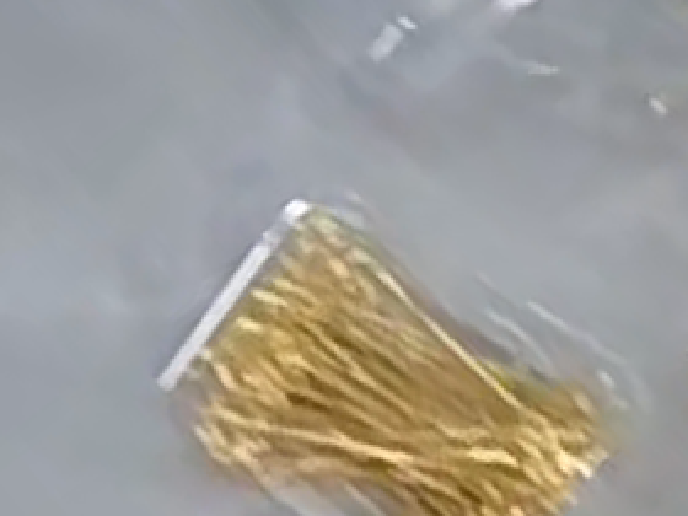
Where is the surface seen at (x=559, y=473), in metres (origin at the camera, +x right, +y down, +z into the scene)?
(0.039, 0.039, 0.355)

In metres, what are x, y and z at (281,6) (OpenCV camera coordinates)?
(-0.013, -0.054, 0.416)

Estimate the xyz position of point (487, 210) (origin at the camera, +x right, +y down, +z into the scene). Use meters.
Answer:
(0.029, -0.010, 0.399)

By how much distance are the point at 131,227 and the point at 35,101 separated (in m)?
0.038

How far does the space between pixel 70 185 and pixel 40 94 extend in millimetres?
23

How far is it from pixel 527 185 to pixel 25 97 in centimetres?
10.8

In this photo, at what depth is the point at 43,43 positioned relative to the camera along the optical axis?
0.416 metres

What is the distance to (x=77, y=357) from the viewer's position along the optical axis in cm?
38.5

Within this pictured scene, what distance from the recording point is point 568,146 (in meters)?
0.404

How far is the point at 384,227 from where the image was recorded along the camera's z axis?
0.396 m

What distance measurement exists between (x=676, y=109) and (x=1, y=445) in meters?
0.154

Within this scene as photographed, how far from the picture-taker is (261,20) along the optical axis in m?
0.415

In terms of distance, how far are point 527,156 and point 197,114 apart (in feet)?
0.228

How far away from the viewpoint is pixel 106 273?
0.392 metres

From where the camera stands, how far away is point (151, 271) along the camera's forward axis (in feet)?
1.285

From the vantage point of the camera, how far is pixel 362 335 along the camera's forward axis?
374mm

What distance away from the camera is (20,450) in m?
0.377
